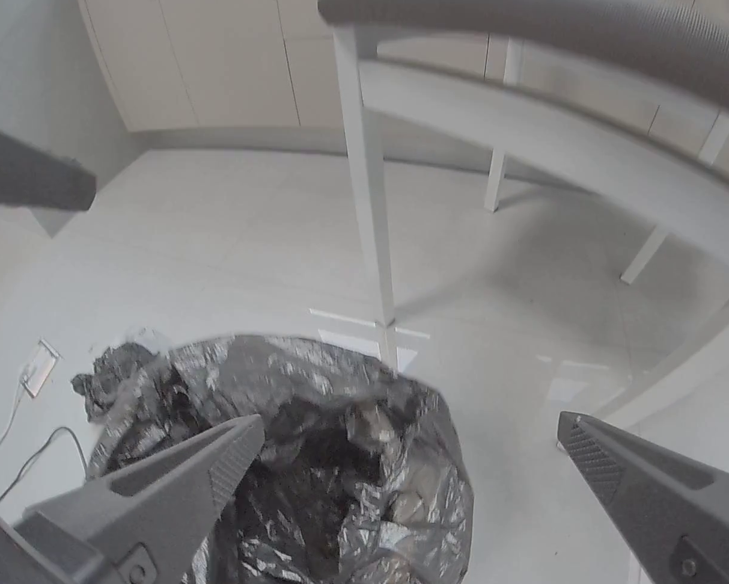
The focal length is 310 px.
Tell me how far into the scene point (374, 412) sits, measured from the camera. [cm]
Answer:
18.6 cm
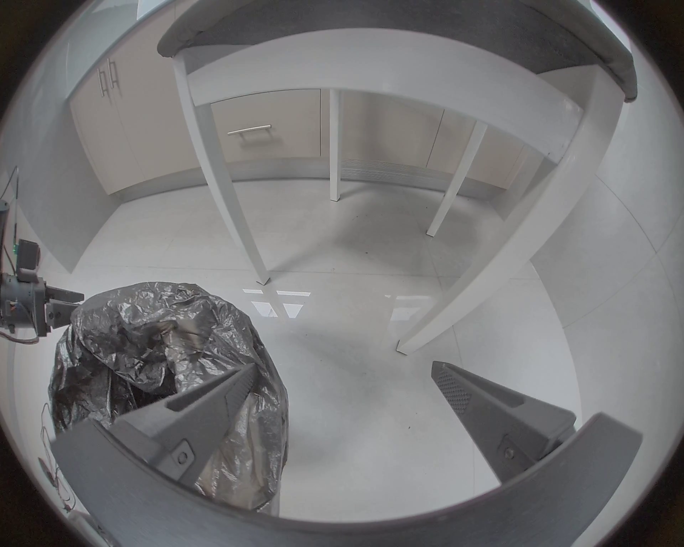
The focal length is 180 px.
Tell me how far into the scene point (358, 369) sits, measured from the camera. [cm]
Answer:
30.5 cm
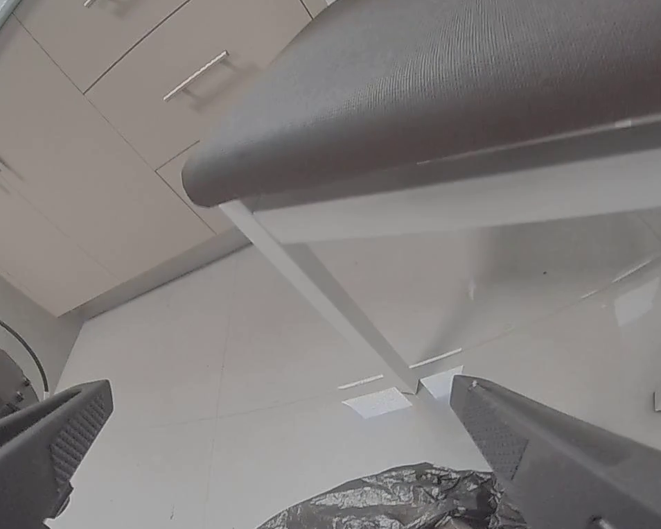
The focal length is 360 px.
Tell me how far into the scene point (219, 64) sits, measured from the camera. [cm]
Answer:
54.9 cm
